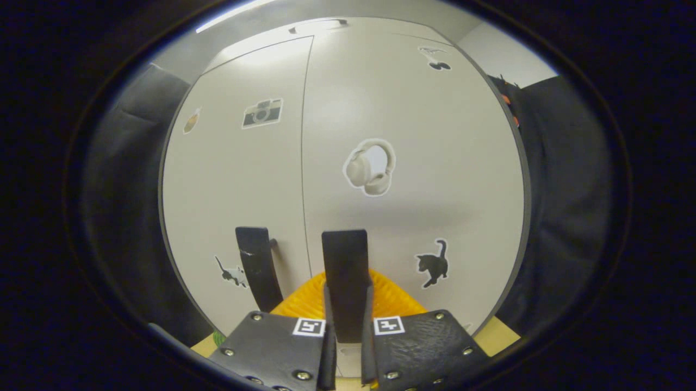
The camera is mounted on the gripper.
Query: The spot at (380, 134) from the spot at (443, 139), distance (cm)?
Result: 6.4 centimetres.
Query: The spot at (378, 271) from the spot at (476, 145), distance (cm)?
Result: 17.8 centimetres.
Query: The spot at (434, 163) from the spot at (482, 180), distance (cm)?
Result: 6.1 centimetres.
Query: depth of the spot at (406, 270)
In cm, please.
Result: 14.8 centimetres.
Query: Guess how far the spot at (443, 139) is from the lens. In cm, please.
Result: 14.1 centimetres.
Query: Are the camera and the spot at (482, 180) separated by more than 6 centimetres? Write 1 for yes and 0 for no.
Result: 1
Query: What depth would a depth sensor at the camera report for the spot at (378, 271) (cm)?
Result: 15.0 centimetres.
